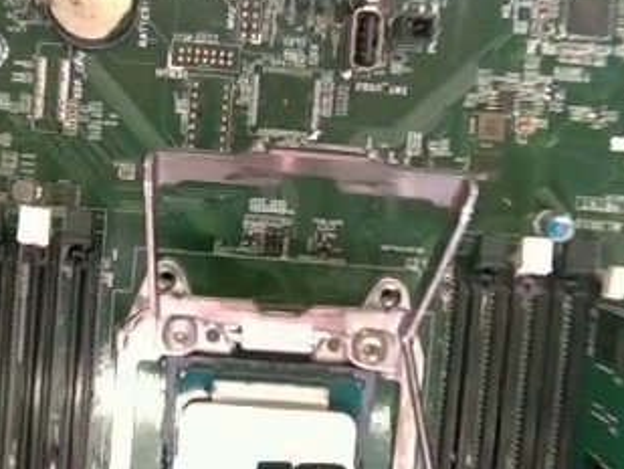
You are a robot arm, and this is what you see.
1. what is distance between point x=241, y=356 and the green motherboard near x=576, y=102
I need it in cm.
around 10.7 cm
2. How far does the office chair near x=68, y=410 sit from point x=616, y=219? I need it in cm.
I can't answer that: there isn't an office chair in the photo.
